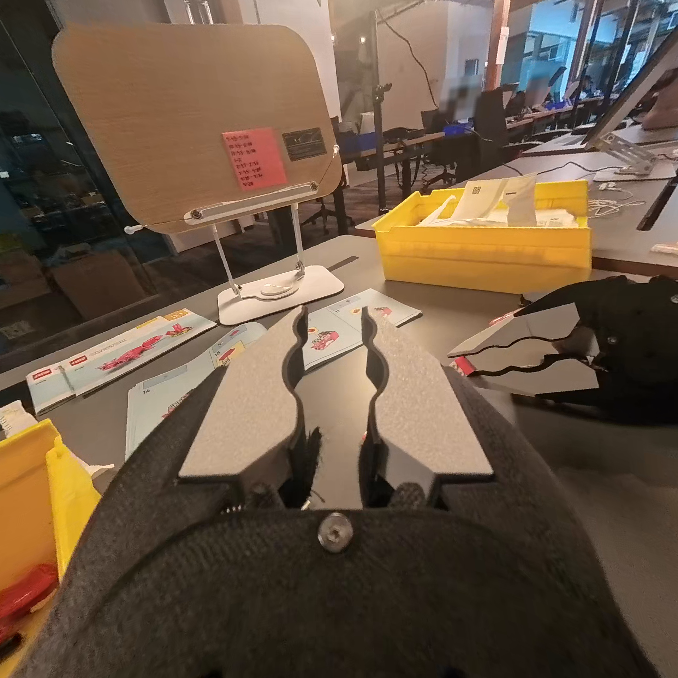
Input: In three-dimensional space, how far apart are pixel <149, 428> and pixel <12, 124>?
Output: The distance is about 467 cm.
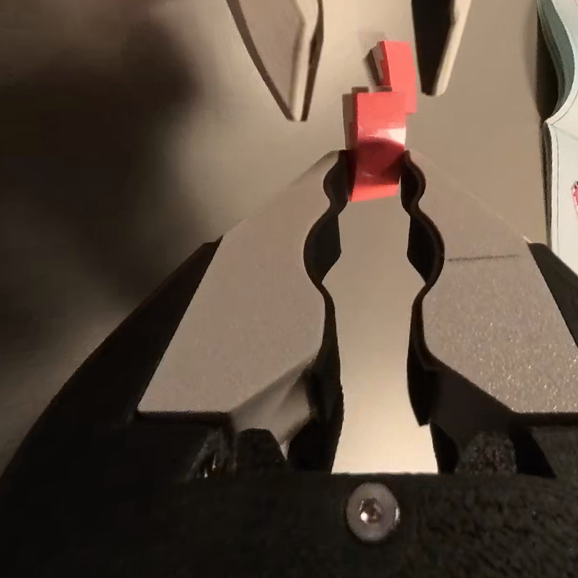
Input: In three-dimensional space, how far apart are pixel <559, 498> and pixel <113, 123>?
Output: The distance is about 15 cm.
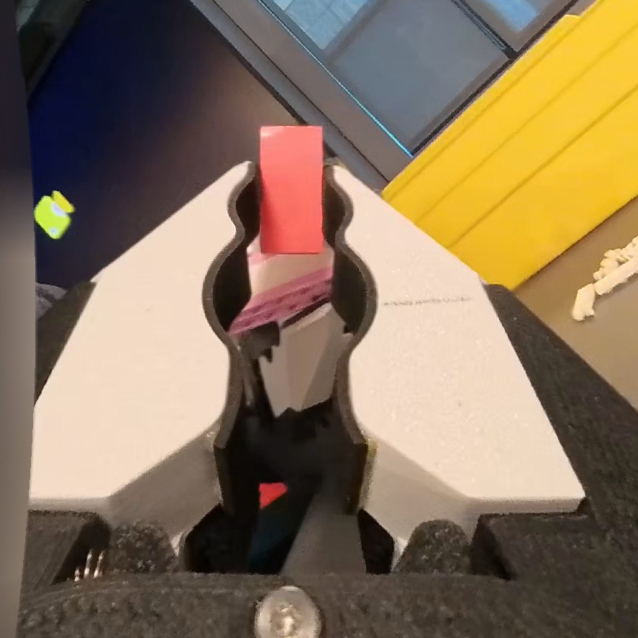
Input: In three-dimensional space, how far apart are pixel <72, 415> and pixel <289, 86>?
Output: The distance is about 328 cm.
